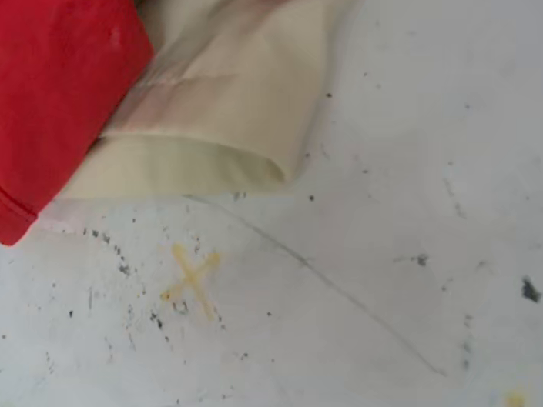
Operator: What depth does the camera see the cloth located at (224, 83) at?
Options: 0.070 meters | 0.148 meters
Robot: 0.148 meters
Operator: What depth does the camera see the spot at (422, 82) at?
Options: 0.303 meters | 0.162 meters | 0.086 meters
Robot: 0.162 meters
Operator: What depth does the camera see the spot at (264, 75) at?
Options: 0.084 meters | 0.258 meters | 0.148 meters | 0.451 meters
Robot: 0.148 meters
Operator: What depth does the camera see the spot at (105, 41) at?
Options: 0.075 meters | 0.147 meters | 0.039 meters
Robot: 0.147 meters
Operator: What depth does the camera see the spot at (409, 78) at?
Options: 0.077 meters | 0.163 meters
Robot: 0.163 meters
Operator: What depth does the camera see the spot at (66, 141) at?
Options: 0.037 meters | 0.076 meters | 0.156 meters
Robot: 0.156 meters
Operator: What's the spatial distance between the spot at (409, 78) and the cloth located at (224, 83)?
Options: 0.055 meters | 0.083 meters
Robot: 0.055 meters
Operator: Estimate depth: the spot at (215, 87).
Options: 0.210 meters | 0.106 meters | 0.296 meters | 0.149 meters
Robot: 0.149 meters
